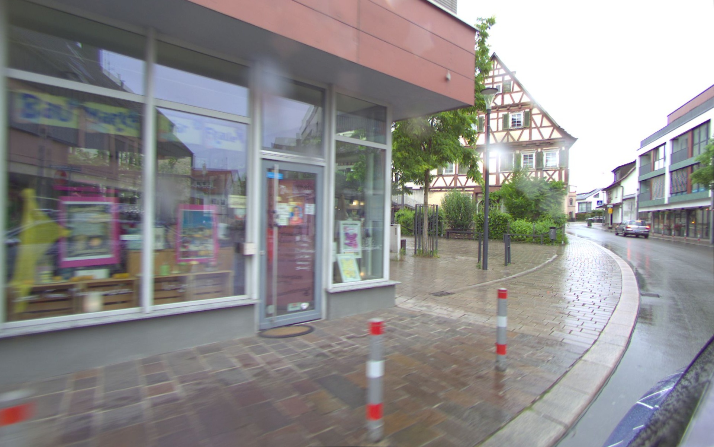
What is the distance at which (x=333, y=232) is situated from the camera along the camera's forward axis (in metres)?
5.53

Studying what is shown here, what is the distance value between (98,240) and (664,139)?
46.6 meters

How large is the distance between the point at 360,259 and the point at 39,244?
417cm

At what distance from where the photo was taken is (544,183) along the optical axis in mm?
25244

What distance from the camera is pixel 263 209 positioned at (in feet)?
15.6

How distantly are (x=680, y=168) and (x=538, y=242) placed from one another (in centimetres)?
2307

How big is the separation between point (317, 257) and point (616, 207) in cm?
5973

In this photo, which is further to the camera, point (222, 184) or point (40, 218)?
point (222, 184)

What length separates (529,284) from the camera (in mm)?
8258

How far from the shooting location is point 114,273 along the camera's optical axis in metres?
4.04

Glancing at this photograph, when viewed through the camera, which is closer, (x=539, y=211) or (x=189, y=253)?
(x=189, y=253)

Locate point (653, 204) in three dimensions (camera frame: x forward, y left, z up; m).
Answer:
(39.23, -31.96, 1.54)

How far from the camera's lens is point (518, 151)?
27122 millimetres

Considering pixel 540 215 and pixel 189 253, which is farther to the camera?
pixel 540 215

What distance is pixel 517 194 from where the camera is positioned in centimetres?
2357

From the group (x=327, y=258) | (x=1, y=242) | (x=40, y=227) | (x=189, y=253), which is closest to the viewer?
(x=1, y=242)

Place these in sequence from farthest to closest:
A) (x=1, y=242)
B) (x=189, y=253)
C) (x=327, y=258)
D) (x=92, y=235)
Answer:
(x=327, y=258) > (x=189, y=253) > (x=92, y=235) > (x=1, y=242)

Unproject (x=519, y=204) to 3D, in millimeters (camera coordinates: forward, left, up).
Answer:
(23590, -10671, 901)

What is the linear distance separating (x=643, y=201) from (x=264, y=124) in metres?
50.3

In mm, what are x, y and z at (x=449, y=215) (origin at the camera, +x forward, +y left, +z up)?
(26426, -6988, 274)

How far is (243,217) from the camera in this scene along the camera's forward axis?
182 inches

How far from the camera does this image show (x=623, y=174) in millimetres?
51911

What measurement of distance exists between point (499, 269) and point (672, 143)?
3615 centimetres
